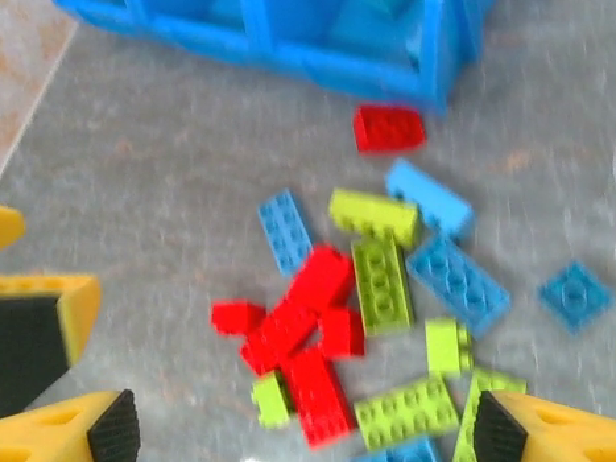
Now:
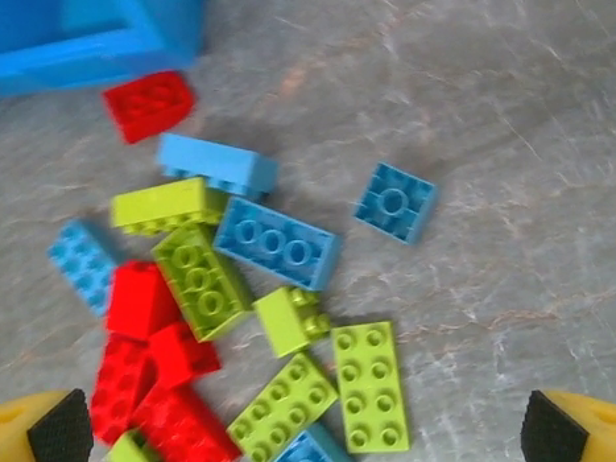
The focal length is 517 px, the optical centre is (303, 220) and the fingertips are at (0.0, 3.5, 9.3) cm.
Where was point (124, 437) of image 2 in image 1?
[270, 374]
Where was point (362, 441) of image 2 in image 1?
out of view
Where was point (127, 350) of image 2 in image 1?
[299, 312]
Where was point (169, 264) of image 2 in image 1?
[360, 261]
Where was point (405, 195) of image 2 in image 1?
[586, 296]
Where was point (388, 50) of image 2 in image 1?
[612, 172]
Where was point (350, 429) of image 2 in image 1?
[459, 453]
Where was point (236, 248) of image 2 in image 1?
[422, 273]
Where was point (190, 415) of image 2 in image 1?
[329, 383]
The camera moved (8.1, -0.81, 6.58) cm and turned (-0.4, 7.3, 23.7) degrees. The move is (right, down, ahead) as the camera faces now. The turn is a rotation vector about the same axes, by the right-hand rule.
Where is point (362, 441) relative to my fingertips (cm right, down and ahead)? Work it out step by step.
In image 1: out of view, so can't triangulate
Depth by eye ≈ 26.0 cm
Right of the camera = (x − centre x) × depth ÷ focal length = (362 − 303) × 26.0 ÷ 517 = 3.0 cm
Down from the camera = (y − centre y) × depth ÷ focal length = (441 − 220) × 26.0 ÷ 517 = 11.1 cm
Offset = (right, down, depth) − fingertips = (3.0, 11.1, 26.0) − (0.0, 3.5, 9.3) = (3.0, 7.6, 16.7) cm
Between the fingers? no
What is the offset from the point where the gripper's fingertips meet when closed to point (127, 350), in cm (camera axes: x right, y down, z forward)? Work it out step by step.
In image 1: (299, 312)
Lens distortion: small
Without the rotation = (299, 312) rotated by (0.4, -7.3, -23.7) degrees = (272, 316)
Shift in x = 272 − 127 = 145 px
Pixels from centre = 272 − 303 = -31 px
Depth = (focal length × move right − pixels from centre × move ahead) ÷ shift = (517 × 8.1 − (-31) × 6.58) ÷ 145 = (4187.7 − (-203.98)) ÷ 145 = 4391.68 ÷ 145 = 30.3 cm
Right of the camera = (x − centre x) × depth ÷ focal length = (127 − 303) × 30.3 ÷ 517 = -10.3 cm
Down from the camera = (y − centre y) × depth ÷ focal length = (350 − 220) × 30.3 ÷ 517 = 7.6 cm
Offset = (right, down, depth) − fingertips = (-10.3, 7.6, 30.3) − (0.0, 3.5, 9.3) = (-10.3, 4.1, 21.0) cm
Between the fingers? no
